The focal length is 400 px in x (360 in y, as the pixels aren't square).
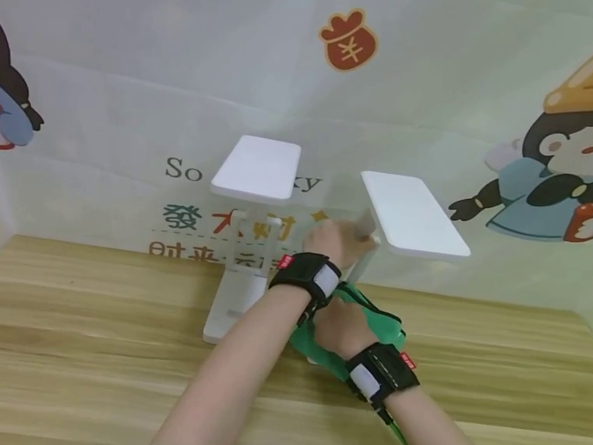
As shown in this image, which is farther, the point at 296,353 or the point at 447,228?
the point at 296,353

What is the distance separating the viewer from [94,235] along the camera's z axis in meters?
0.65

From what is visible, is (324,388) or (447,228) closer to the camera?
(447,228)

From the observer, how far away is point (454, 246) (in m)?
0.36

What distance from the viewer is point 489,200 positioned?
575mm

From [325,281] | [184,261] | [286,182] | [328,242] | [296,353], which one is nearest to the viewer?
[286,182]

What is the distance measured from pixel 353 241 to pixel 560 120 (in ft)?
0.92

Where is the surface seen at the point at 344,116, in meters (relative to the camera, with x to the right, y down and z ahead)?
(0.056, -0.140, 0.479)

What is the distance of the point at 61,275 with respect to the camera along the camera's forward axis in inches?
23.78

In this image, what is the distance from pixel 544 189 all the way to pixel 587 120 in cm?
11.4

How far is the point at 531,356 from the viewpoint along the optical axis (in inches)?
26.19

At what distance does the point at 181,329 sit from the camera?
57.3cm

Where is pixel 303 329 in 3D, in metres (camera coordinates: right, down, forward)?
(0.008, 0.161, 0.554)

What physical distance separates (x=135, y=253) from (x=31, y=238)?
7.06 inches

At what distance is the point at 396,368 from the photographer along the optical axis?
43.8 cm

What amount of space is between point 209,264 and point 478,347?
45.3 centimetres

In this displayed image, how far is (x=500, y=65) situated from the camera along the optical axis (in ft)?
1.47

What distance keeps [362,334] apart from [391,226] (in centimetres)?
17.7

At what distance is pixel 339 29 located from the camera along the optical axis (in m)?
0.40

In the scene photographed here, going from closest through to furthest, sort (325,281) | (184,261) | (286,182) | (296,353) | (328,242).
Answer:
(286,182) → (325,281) → (328,242) → (296,353) → (184,261)

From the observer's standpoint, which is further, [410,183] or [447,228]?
[410,183]

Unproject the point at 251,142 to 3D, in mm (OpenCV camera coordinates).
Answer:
(-51, -99, 443)

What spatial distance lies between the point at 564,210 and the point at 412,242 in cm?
36.8
